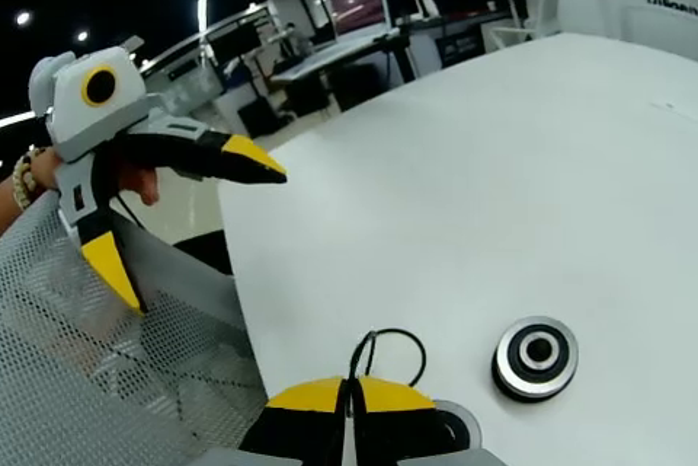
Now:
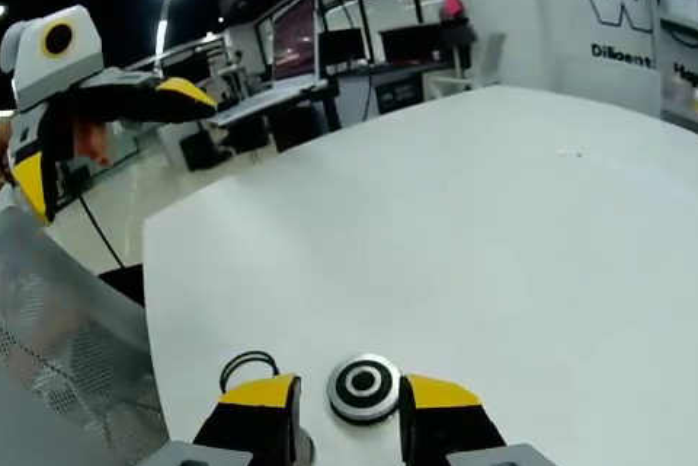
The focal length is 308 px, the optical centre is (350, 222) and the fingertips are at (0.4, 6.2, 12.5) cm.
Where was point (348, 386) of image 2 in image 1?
[522, 355]
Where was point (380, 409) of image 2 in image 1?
[558, 379]
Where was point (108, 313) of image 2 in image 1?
[187, 286]
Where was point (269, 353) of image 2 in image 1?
[398, 326]
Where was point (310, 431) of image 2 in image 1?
[467, 407]
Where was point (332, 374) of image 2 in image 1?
[500, 341]
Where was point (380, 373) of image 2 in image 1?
[556, 340]
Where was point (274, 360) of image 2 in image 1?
[409, 331]
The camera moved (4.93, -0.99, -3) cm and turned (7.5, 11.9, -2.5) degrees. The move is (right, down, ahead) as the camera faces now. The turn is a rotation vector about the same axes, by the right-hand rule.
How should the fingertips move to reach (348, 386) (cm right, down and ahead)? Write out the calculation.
Match in image 1: (522, 355)
Lens distortion: too large to triangulate
Depth by eye ~ 14.6 cm
Right of the camera ~ -0.1 cm
Down from the camera ~ 8.6 cm
Offset = (right, down, depth) - fingertips = (-0.1, 8.6, 14.6) - (0.4, 6.2, 12.5) = (-0.5, 2.4, 2.1) cm
Between the fingers? no
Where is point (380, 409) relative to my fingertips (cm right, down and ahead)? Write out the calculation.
Match in image 1: (558, 379)
Lens distortion: too large to triangulate
Depth by eye ~ 13.4 cm
Right of the camera ~ 1.5 cm
Down from the camera ~ 9.4 cm
Offset = (right, down, depth) - fingertips = (1.5, 9.4, 13.4) - (0.4, 6.2, 12.5) = (1.1, 3.2, 0.9) cm
Between the fingers? no
